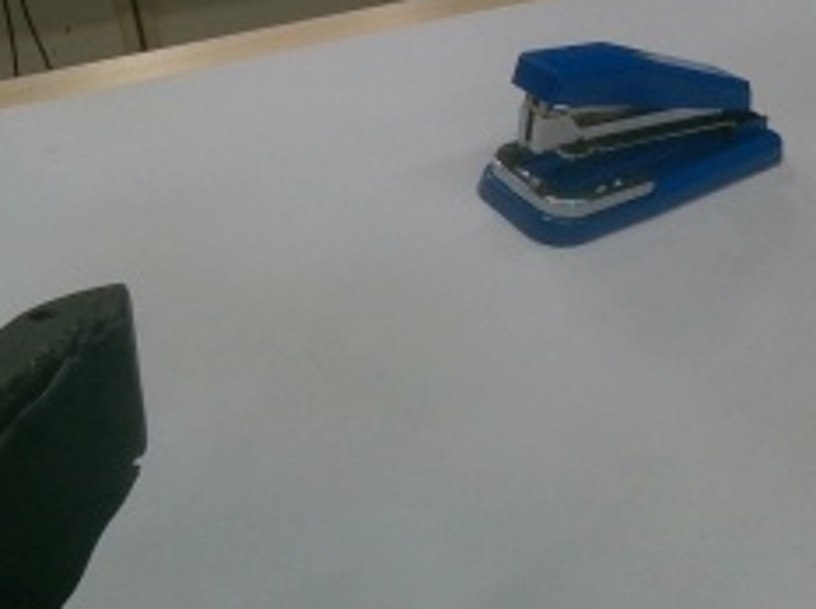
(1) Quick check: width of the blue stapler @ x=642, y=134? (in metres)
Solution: 0.069 metres
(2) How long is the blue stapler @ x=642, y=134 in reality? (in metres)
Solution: 0.109 metres
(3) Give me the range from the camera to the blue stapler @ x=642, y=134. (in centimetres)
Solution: 29.9 centimetres
